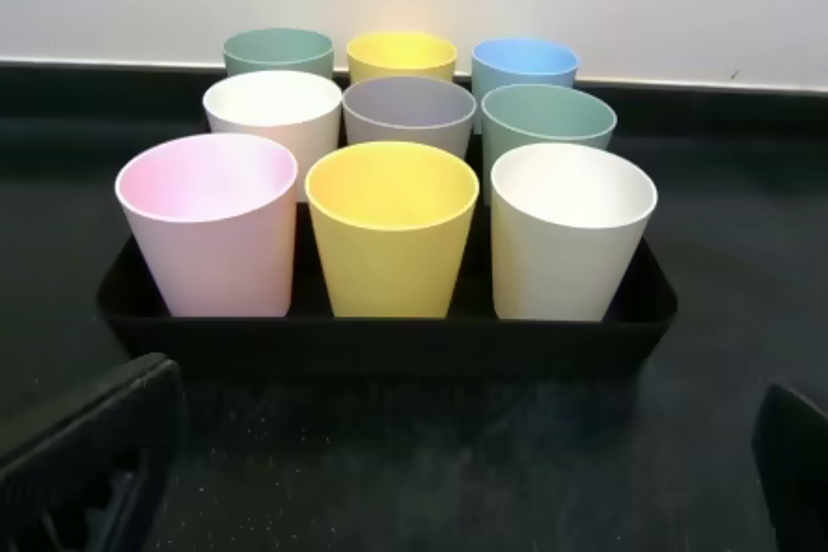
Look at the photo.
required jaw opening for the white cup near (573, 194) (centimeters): 6.4
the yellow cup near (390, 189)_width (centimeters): 6.5
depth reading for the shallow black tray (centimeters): 27.1
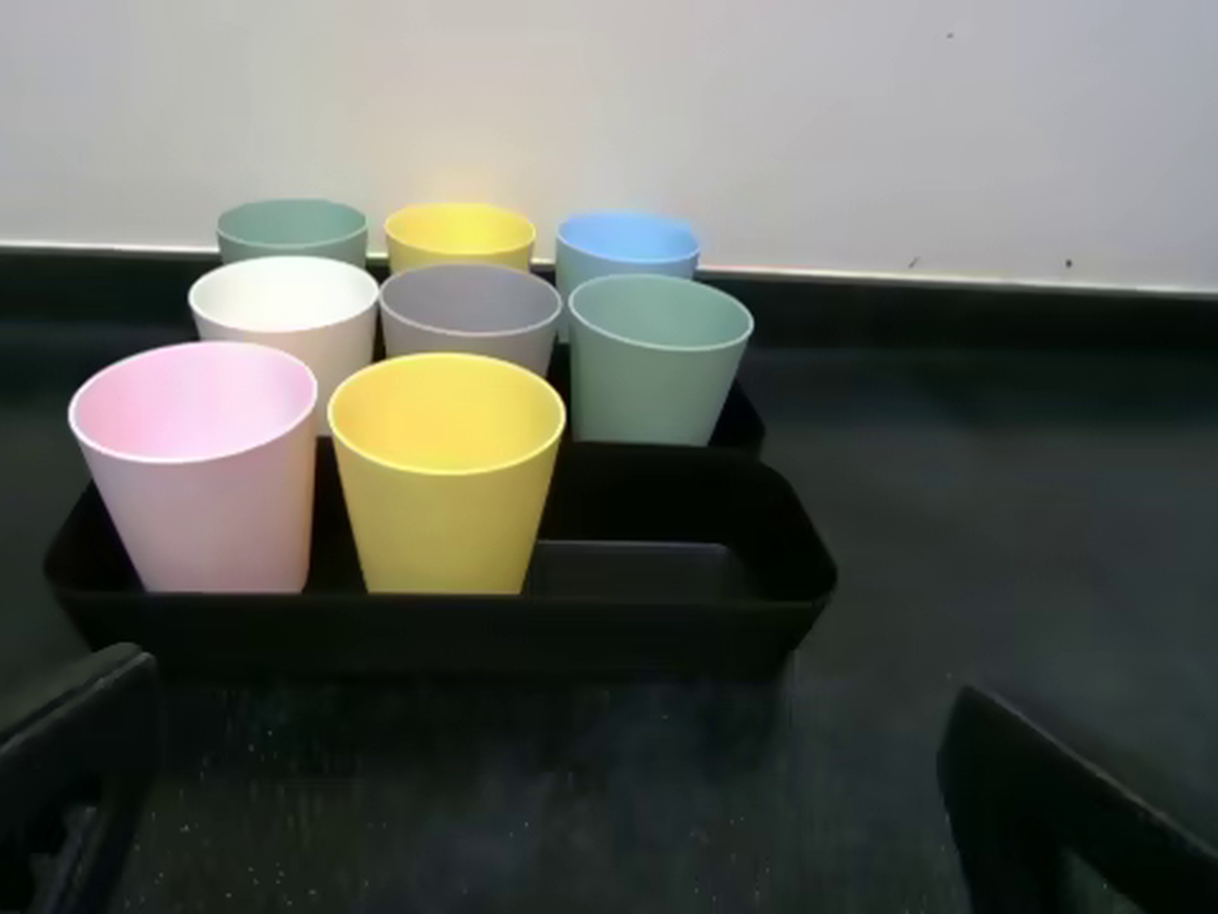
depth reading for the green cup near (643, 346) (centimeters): 32.6
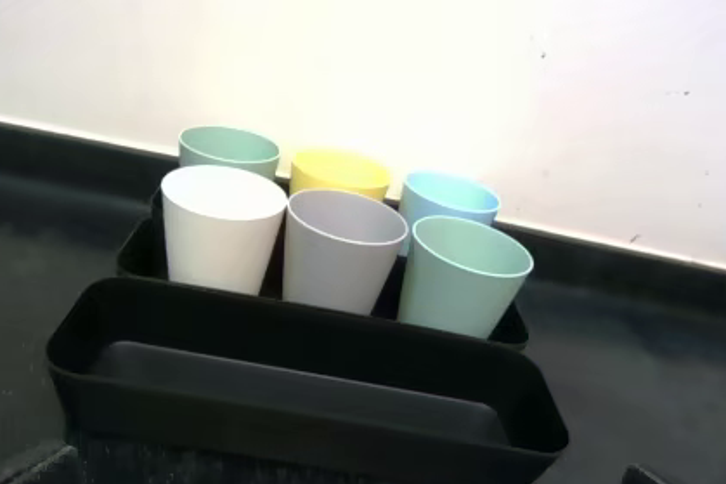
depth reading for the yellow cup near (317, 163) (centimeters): 44.5
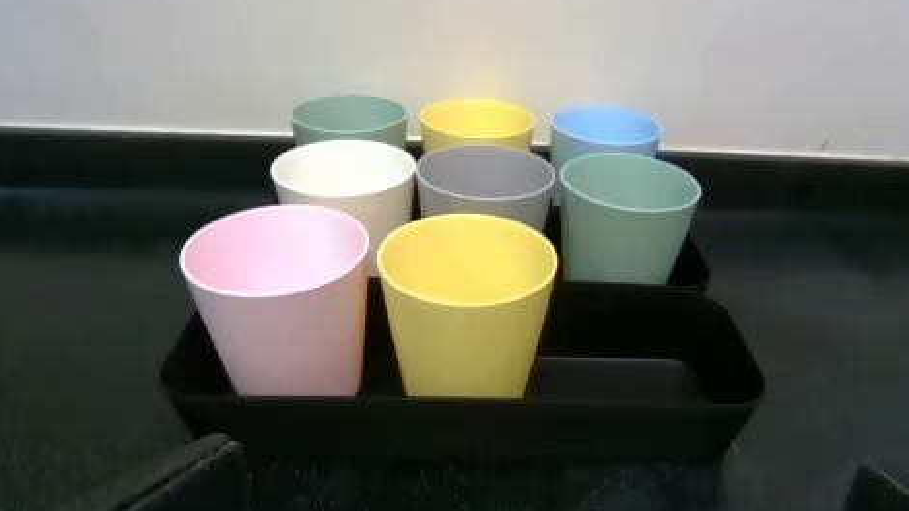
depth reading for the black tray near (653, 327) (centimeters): 34.3
